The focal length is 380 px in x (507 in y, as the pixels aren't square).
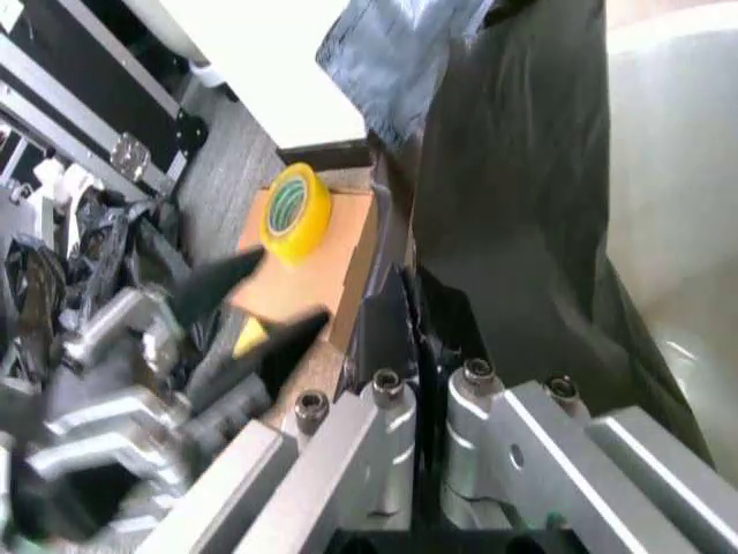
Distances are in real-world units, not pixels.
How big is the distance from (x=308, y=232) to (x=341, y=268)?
0.077 m

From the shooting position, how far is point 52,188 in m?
1.573

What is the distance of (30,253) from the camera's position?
81.6 centimetres

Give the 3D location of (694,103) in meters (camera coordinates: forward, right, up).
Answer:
(0.214, 0.192, 0.074)

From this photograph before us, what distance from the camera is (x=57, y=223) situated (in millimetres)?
1479

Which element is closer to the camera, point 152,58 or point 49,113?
point 49,113

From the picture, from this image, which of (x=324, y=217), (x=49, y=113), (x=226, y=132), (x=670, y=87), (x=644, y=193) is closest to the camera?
(x=670, y=87)

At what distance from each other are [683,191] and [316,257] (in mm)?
454

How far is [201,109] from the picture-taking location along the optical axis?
1.196 m

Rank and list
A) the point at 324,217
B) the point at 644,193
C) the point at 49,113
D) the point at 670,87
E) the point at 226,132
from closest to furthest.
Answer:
the point at 670,87 → the point at 644,193 → the point at 324,217 → the point at 49,113 → the point at 226,132

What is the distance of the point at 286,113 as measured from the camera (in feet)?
2.213

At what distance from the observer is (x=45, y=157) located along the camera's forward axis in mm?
1671

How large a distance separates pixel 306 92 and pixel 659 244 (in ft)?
1.642

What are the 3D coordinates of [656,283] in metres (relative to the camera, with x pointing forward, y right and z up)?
(0.316, 0.251, -0.005)

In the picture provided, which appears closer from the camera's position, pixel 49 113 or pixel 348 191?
pixel 348 191

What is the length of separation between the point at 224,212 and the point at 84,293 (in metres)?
0.312

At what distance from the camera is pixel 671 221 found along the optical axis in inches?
10.59

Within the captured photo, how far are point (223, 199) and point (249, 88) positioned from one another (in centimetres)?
33.6

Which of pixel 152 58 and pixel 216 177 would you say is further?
pixel 152 58

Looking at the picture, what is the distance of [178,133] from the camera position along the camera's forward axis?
1042 mm

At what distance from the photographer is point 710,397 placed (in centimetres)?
30.0

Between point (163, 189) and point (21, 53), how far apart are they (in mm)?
343

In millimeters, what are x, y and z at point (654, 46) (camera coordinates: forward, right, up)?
(209, 165, 96)
